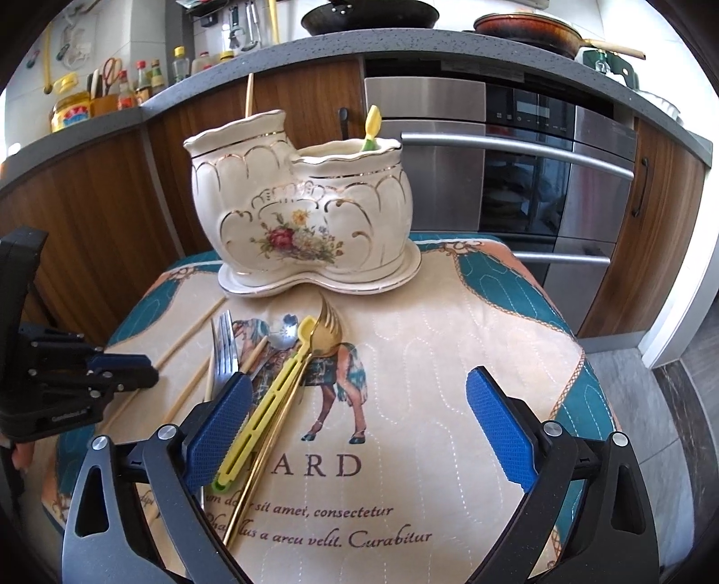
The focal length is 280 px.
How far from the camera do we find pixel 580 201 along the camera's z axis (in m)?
0.401

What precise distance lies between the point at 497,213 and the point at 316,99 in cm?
37.9

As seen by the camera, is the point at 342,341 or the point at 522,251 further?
the point at 522,251

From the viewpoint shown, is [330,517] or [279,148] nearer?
[330,517]

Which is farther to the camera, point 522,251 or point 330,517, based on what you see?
point 522,251

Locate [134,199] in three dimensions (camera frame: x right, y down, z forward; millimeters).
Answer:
(-459, -198, 397)

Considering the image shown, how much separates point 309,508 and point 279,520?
17mm

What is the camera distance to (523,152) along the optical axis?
1.107ft

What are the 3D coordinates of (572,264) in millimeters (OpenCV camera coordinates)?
(475, -73, 483)

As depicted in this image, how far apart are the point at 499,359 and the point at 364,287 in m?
0.108

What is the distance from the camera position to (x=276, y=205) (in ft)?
0.569

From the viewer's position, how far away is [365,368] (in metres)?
0.169

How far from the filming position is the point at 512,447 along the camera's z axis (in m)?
0.068

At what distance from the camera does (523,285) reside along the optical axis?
0.214 m

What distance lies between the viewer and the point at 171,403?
0.151 m

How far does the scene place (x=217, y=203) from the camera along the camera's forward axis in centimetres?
16.4

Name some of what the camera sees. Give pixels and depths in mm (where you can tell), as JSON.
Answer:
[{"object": "mat", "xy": [427, 360], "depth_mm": 168}, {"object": "thin stick", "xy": [248, 96]}, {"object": "yellow handle", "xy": [372, 125], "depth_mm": 189}]
